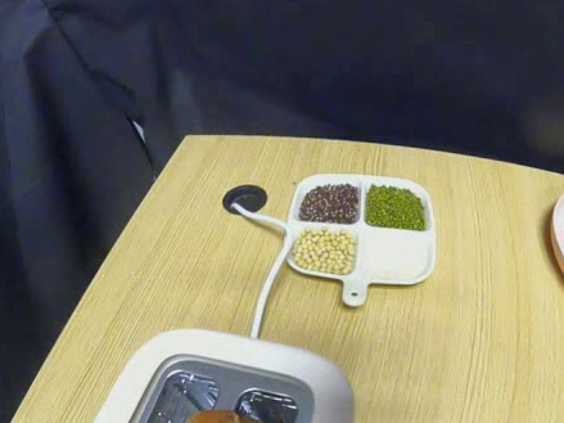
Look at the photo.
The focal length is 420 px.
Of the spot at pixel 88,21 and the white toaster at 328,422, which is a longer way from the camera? the spot at pixel 88,21
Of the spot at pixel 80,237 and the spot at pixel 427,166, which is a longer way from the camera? the spot at pixel 80,237
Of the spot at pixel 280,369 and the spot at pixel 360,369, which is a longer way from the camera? the spot at pixel 360,369
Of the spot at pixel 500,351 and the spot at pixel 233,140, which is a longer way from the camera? the spot at pixel 233,140
